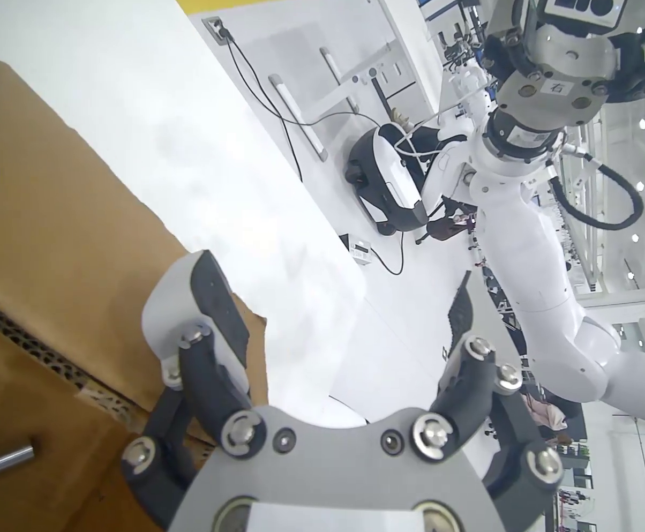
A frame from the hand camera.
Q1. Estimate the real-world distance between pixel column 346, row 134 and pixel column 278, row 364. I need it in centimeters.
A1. Approximately 179.3 centimetres

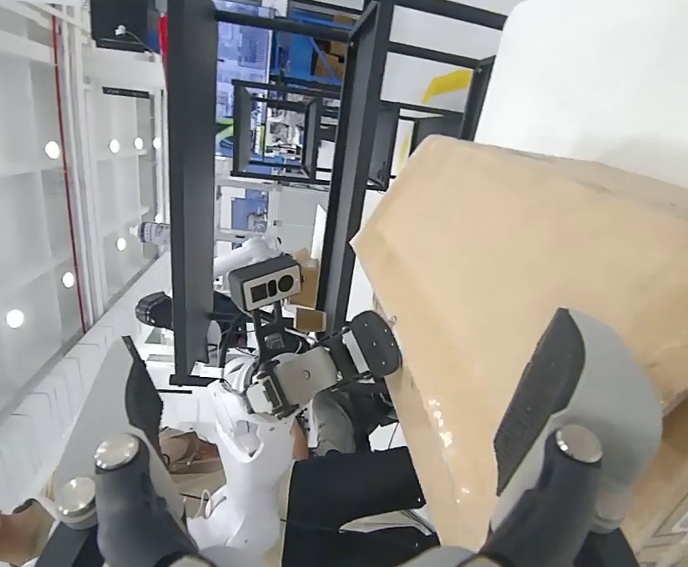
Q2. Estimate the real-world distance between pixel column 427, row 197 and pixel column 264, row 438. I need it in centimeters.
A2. Approximately 34.7 centimetres

